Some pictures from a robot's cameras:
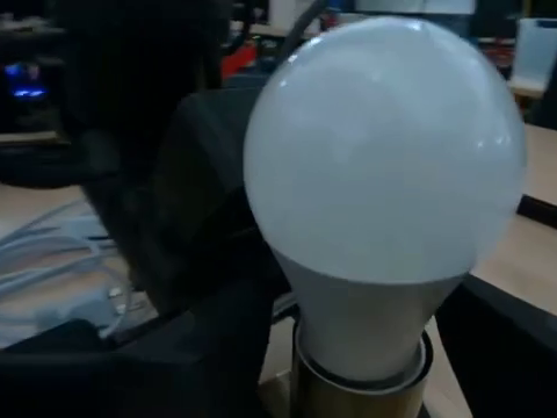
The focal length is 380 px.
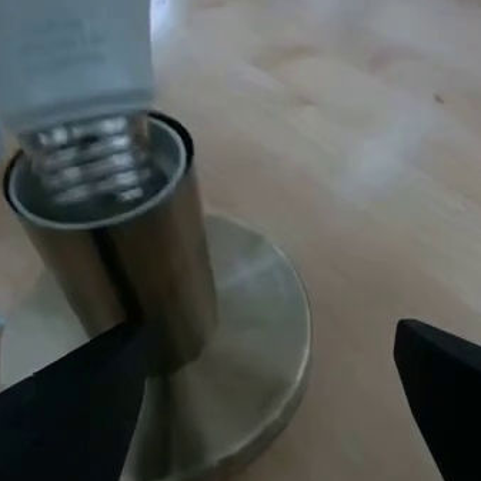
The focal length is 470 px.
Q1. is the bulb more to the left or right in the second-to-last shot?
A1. right

